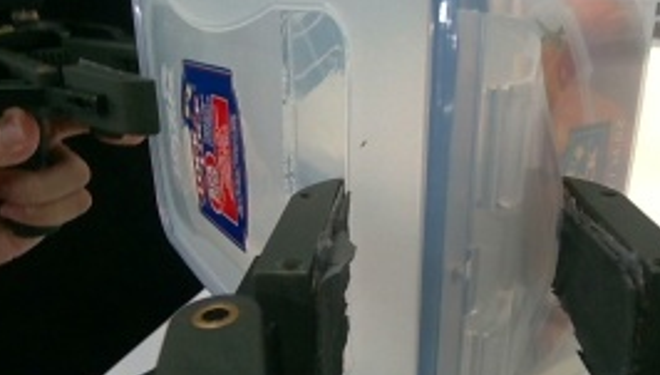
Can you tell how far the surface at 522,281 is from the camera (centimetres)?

Roughly 10.4 centimetres.

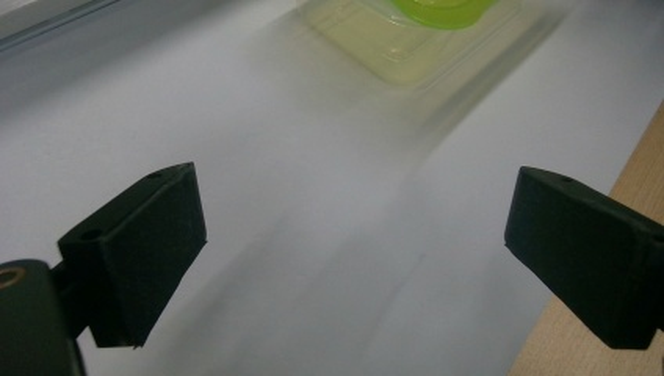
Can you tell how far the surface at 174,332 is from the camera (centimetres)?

Roughly 11.3 centimetres.

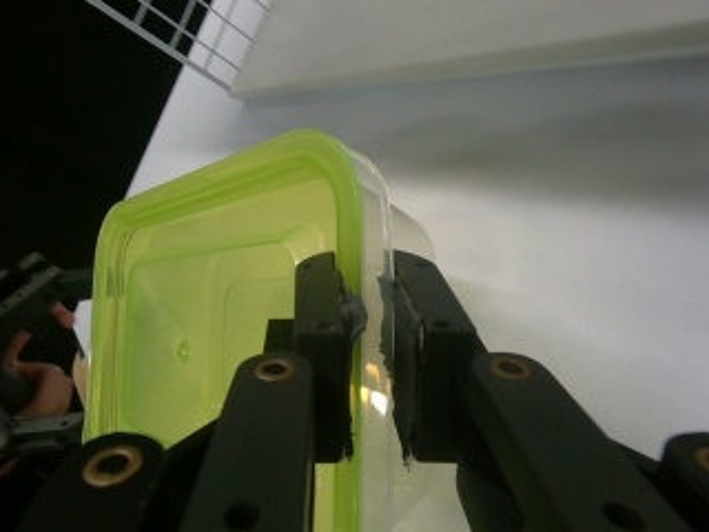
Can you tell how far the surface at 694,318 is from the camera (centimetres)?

Roughly 12.3 centimetres.

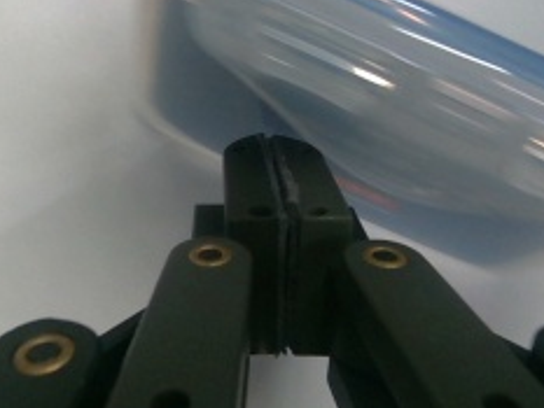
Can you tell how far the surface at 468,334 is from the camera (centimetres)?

Roughly 6.4 centimetres.

